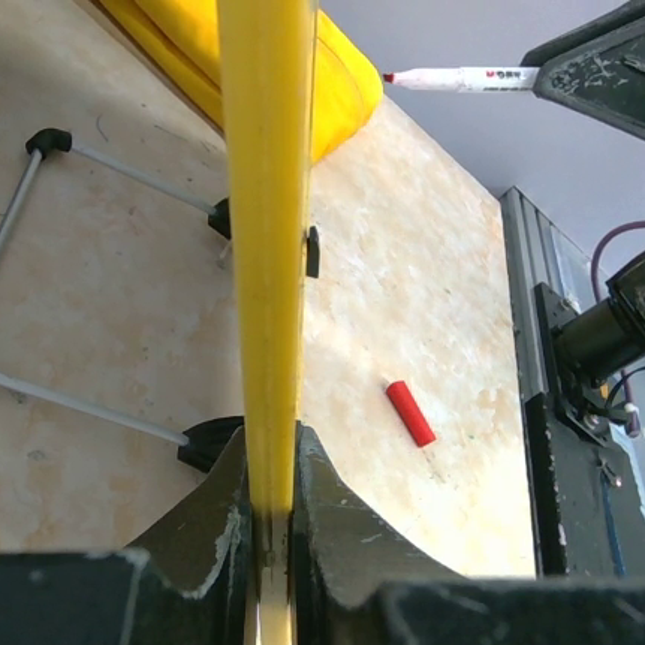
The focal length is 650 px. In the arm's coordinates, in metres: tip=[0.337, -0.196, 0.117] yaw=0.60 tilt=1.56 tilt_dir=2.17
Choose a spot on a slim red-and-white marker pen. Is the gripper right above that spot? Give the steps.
Slim red-and-white marker pen: pixel (511, 83)
Going straight down, the gripper lands at: (99, 589)
Gap right in the picture ≈ 0.083 m
Gap up in the picture ≈ 0.174 m
Picture right, in the arm's axes = (cos(yaw), sin(yaw)) = (cos(0.60), sin(0.60)) = (0.825, 0.565)
Picture up, in the arm's axes = (-sin(yaw), cos(yaw)) = (-0.565, 0.825)
Move = gap right * picture right + gap up * picture up = 0.083 * (0.825, 0.565) + 0.174 * (-0.565, 0.825) = (-0.030, 0.190) m
Target = tip + move = (0.337, -0.196) + (-0.030, 0.190) = (0.307, -0.006) m
Distance to move = sqrt((-0.030)^2 + 0.190^2) = 0.192 m
Lined up (within 0.02 m)? 0.192 >= 0.02, so no
